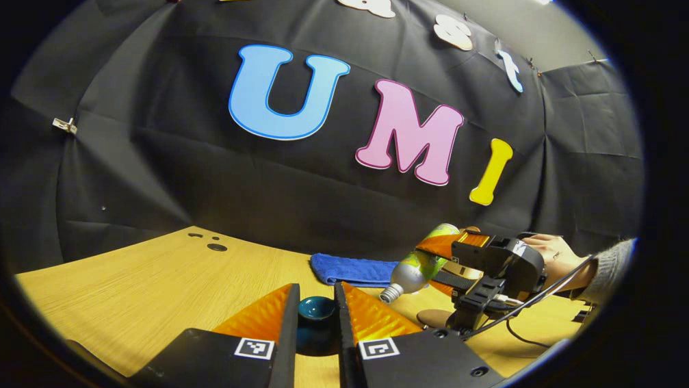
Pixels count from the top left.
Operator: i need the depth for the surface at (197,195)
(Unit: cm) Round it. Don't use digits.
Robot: fifty-six centimetres
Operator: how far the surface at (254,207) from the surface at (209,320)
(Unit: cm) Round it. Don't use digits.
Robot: forty-five centimetres
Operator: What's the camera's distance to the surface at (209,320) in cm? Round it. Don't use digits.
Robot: twenty centimetres
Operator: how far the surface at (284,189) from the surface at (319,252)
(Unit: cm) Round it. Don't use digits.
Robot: twenty-five centimetres
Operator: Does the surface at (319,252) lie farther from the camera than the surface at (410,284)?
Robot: yes
